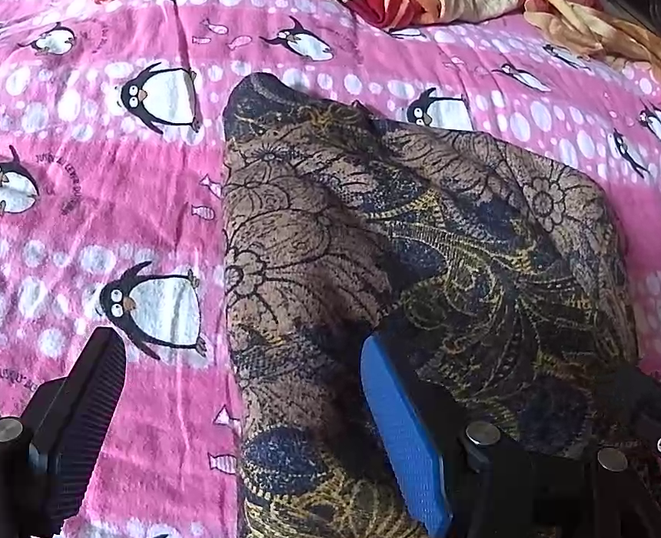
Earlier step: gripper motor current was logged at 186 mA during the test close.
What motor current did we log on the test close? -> The logged motor current was 186 mA.
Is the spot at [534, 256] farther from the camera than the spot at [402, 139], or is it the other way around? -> The spot at [402, 139].
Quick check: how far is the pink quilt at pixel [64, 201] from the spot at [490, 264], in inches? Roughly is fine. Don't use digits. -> Nine inches.
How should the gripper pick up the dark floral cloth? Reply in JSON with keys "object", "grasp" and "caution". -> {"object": "dark floral cloth", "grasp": "pinch a raised fold or edge between the jaws and lift slowly", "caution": "avoid catching the pink fabric underneath"}
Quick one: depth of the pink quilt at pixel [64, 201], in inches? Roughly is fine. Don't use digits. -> Nine inches.
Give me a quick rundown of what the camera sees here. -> A dark cloth with floral and paisley-like patterns lies on a pink fabric printed with cartoon penguins, fish and white spots. The gripper's jaws come in from the bottom, one with a blue face and one black. Some red and yellowish-orange cloth is visible along the top edge.
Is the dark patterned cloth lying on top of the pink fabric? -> Yes, the dark patterned cloth is resting on the pink fabric.
